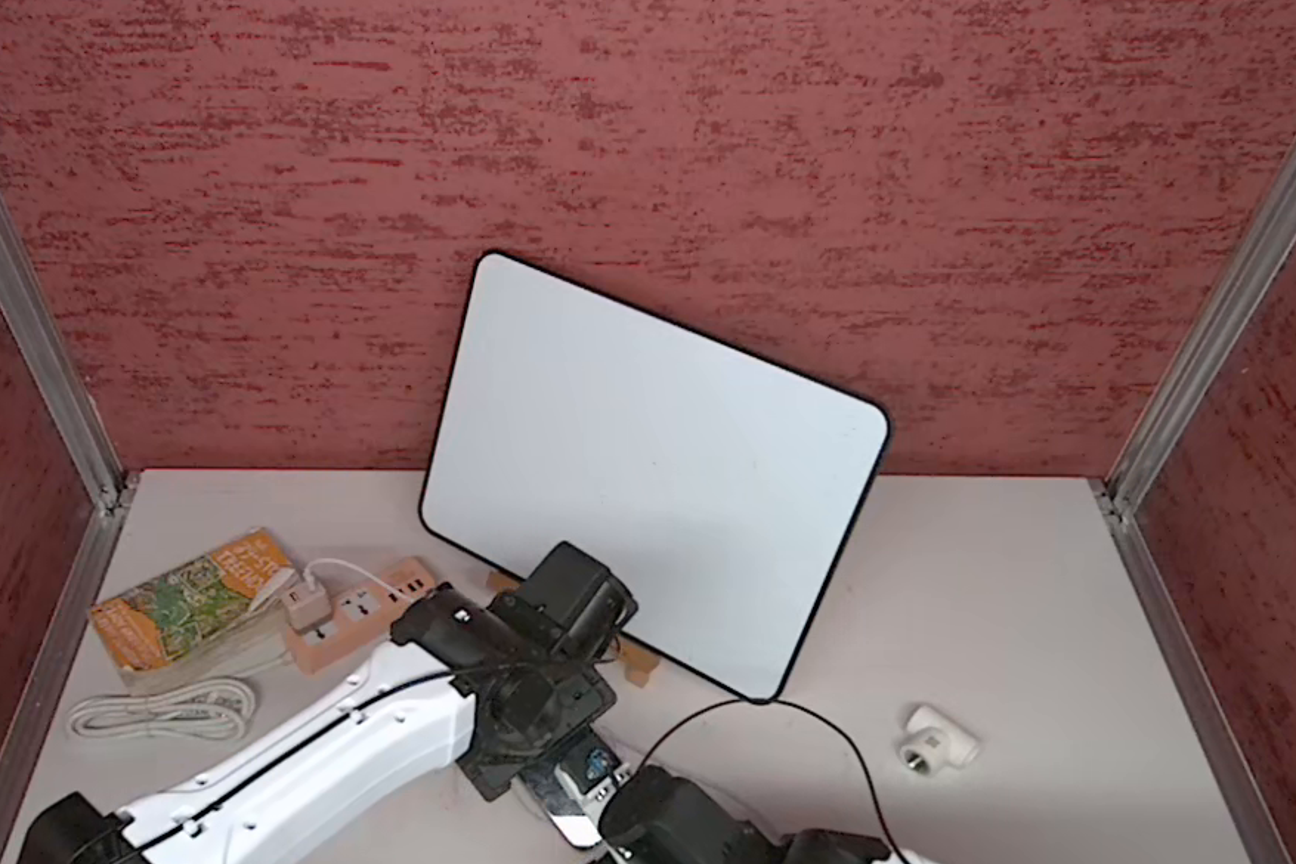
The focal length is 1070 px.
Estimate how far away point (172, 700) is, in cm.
100.9
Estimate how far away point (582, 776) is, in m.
0.721
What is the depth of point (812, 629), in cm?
94.1
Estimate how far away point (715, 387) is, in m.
0.897
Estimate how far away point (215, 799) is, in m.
0.482
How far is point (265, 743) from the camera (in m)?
0.514
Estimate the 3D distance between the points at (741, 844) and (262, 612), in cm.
60.2
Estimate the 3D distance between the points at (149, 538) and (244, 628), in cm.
20.6
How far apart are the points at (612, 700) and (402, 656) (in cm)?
24.9
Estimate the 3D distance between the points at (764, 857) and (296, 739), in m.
0.291
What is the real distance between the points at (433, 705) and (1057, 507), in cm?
94.0
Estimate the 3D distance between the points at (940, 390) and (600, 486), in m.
0.461
